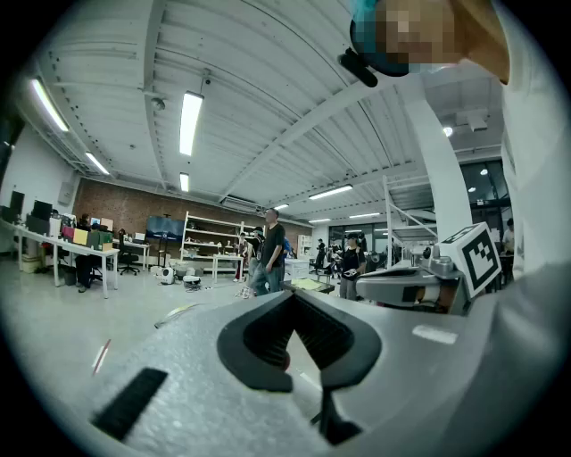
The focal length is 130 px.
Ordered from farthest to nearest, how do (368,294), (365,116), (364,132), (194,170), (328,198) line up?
(328,198)
(194,170)
(364,132)
(365,116)
(368,294)

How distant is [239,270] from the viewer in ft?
12.78

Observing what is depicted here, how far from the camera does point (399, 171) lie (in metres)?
2.17

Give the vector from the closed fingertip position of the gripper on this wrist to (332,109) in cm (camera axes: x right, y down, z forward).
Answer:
(46.9, -138.8, 111.5)

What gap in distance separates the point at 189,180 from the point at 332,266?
5105mm

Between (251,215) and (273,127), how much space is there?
4494 mm

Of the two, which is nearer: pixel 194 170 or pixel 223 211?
pixel 194 170

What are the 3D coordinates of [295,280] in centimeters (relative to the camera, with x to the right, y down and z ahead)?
(8.0, 88.7, 205.8)

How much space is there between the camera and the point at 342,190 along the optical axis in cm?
285.5

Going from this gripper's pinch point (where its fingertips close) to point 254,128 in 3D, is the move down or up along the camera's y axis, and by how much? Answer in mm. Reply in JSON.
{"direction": "up", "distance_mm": 1547}

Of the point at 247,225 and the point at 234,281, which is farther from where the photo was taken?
the point at 247,225

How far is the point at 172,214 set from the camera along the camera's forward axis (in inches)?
148.88

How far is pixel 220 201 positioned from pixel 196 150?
296.7cm

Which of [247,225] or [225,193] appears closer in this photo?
[225,193]

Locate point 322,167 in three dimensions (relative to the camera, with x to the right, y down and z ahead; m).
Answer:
(0.689, -1.261, 2.749)

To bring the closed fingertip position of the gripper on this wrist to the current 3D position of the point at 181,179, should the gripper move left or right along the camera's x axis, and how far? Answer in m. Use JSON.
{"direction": "left", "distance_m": 2.585}

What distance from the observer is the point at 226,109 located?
1381mm

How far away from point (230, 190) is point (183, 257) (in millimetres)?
2794

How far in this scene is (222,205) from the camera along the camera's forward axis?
16.490 ft

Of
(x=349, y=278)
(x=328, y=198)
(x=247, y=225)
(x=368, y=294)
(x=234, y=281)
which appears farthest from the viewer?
(x=247, y=225)

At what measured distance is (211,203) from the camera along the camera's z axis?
15.465 ft

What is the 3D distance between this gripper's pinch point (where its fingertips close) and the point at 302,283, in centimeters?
201.4

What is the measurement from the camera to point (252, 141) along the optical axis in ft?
6.76

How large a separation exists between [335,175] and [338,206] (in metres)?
2.40

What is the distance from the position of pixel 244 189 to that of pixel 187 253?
2.77 meters

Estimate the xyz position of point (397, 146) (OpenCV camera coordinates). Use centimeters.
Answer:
(182.2, -134.4, 174.3)

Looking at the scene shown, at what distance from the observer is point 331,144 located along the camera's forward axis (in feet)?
6.62
